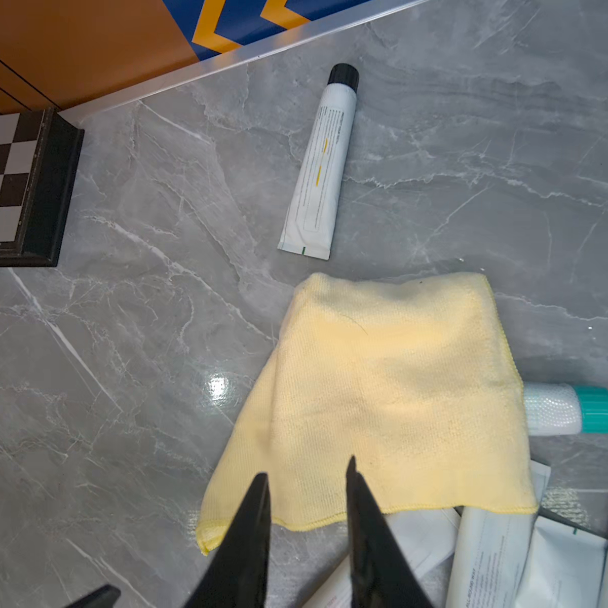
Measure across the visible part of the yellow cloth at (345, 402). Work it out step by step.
Physical size ≈ 21.3 cm
Edges: (238, 416), (520, 381)
Apparent size = √((520 − 238)² + (416 − 381)²) = 284 px
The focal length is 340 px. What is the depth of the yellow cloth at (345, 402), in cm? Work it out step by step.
Distance from the camera = focal length × physical size ÷ apparent size = 340 × 21.3 ÷ 284 = 25.5 cm
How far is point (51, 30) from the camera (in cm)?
36.3
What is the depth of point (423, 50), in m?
0.325
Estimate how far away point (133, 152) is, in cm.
38.7
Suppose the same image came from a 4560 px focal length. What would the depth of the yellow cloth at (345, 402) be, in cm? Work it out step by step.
Distance from the camera = focal length × physical size ÷ apparent size = 4560 × 21.3 ÷ 284 = 342.0 cm
